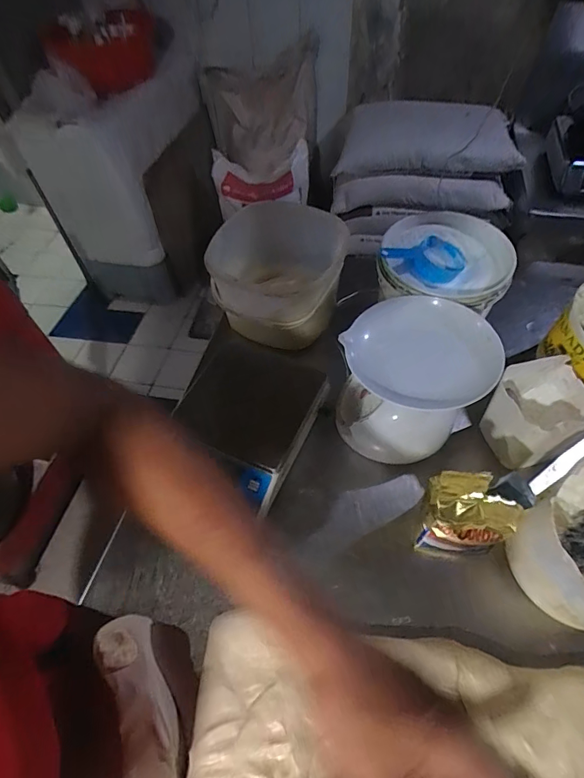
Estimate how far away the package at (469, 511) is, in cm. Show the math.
Edge pixels: (422, 511), (523, 511)
Real size ≈ 12.3 cm
Apparent size = 523 - 422 = 101 px
Focal length ≈ 420 px
Distance = focal length · real size / apparent size = 420 · 12.3 / 101 = 51.1 cm
